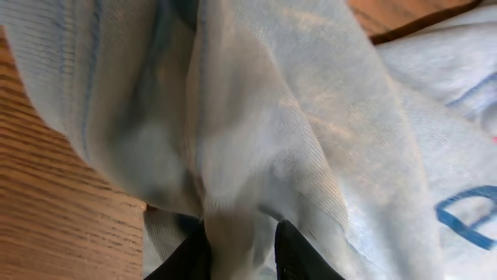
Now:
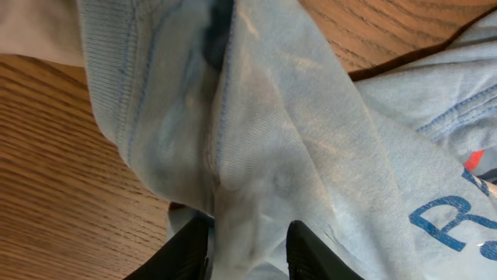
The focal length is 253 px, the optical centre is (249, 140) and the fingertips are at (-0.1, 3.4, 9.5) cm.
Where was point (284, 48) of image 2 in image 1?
[280, 1]
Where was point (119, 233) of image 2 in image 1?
[85, 237]
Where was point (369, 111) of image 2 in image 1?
[392, 83]
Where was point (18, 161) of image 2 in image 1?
out of view
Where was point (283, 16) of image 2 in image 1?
out of view
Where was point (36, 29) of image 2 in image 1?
out of view
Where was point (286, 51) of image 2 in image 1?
[283, 4]
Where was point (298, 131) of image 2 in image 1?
[301, 110]
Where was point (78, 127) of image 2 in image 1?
[20, 107]
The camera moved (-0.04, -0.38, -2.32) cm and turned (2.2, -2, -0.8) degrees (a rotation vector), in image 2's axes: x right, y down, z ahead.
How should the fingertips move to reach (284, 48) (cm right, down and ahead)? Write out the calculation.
Same point in image 1: (280, 1)
Lens distortion: small
With the camera's turn undone = (280, 1) rotated by (-2.2, 2, 0.8) degrees = (290, 13)
Parallax in y = 13 - 48 = -35 px
Pixels from centre = 13 - 140 = -127 px
Depth = (focal length · move down - pixels from centre · move ahead) / parallax = (253 · (-0.38) - (-127) · (-2.32)) / (-35) = (-96.14 - 294.64) / (-35) = -390.78 / (-35) = 11.2 cm
Right of the camera = (x - centre x) · depth / focal length = (284 - 249) · 11.2 / 253 = 1.5 cm
Down from the camera = (y - centre y) · depth / focal length = (48 - 140) · 11.2 / 253 = -4.1 cm
From the fingertips = (right, down, depth) - fingertips = (1.5, -4.1, 11.2) - (-0.1, 3.4, 9.5) = (1.6, -7.5, 1.7) cm
Would the fingertips close on that exact spot? no
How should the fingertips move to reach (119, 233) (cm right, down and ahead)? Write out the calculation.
Same point in image 1: (85, 237)
Lens distortion: small
With the camera's turn undone = (85, 237) rotated by (-2.2, 2, 0.8) degrees = (94, 244)
Parallax in x = 94 - 119 = -25 px
Pixels from centre = 94 - 249 = -155 px
Depth = (focal length · move right - pixels from centre · move ahead) / parallax = (253 · (-0.04) - (-155) · (-2.32)) / (-25) = (-10.12 - 359.6) / (-25) = -369.72 / (-25) = 14.8 cm
Right of the camera = (x - centre x) · depth / focal length = (119 - 249) · 14.8 / 253 = -7.6 cm
Down from the camera = (y - centre y) · depth / focal length = (233 - 140) · 14.8 / 253 = 5.4 cm
From the fingertips = (right, down, depth) - fingertips = (-7.6, 5.4, 14.8) - (-0.1, 3.4, 9.5) = (-7.5, 2.0, 5.3) cm
Would the fingertips close on that exact spot? no
